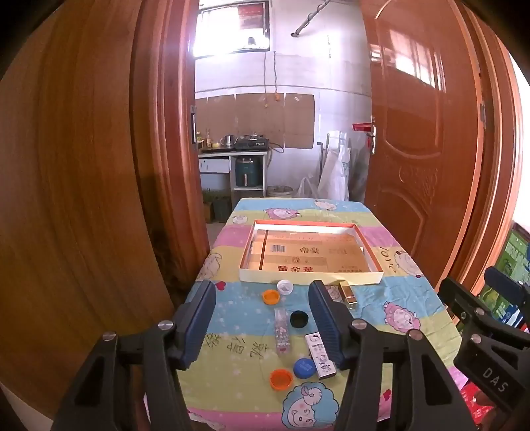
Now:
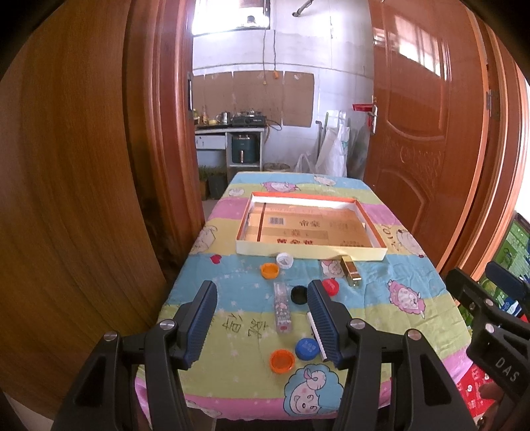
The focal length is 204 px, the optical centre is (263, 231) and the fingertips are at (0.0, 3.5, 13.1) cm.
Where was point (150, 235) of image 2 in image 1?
[159, 263]
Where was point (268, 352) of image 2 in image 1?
[268, 371]
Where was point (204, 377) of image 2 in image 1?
[210, 392]
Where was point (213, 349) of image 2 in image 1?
[217, 368]
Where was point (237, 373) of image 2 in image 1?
[239, 390]
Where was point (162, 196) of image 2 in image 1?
[168, 226]
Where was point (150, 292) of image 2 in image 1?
[157, 314]
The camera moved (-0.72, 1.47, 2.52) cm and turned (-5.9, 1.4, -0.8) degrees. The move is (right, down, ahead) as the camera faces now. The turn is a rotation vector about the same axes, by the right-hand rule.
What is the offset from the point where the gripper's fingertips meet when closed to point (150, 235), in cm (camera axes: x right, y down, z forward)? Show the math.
In image 1: (159, 263)
Lens distortion: too large to triangulate
Estimated depth ≈ 28.8 cm
Right of the camera ≈ -17.8 cm
Down from the camera ≈ 0.6 cm
From the fingertips = (right, down, depth) - fingertips = (-17.8, 0.6, 28.8) - (0.0, 3.5, 13.1) = (-17.8, -2.9, 15.7) cm
Would the fingertips close on that exact spot? no
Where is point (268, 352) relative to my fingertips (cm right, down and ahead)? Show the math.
In image 1: (268, 371)
Lens distortion: too large to triangulate
Estimated depth ≈ 22.4 cm
Right of the camera ≈ 0.6 cm
Down from the camera ≈ 15.2 cm
From the fingertips = (right, down, depth) - fingertips = (0.6, 15.2, 22.4) - (0.0, 3.5, 13.1) = (0.6, 11.7, 9.3) cm
Would the fingertips close on that exact spot? no
